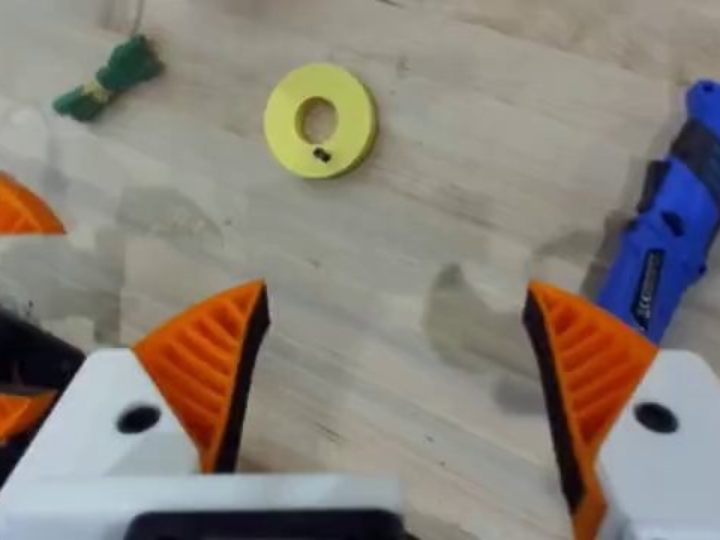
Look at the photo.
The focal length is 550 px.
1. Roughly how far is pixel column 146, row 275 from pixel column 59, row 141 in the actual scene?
The real-world distance between pixel column 146, row 275 and pixel column 59, row 141 is approximately 15.4 cm.
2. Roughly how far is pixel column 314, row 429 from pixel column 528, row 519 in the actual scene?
The real-world distance between pixel column 314, row 429 and pixel column 528, row 519 is approximately 18.0 cm.
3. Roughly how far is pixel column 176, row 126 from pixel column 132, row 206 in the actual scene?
The real-world distance between pixel column 176, row 126 and pixel column 132, row 206 is approximately 8.3 cm.
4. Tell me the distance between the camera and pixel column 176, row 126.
From the viewpoint of this photo, pixel column 176, row 126 is 48.1 cm away.
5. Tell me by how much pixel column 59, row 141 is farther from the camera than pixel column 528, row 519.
The depth of pixel column 59, row 141 minus the depth of pixel column 528, row 519 comes out to 11.0 cm.
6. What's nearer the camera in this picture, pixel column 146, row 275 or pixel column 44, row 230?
Pixel column 146, row 275 and pixel column 44, row 230 differ in depth, and the closer of them is pixel column 44, row 230.
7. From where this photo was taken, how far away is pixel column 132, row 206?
Pixel column 132, row 206 is at a depth of 50.0 cm.
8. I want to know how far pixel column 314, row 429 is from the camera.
Judging by eye, pixel column 314, row 429 is 45.9 cm from the camera.
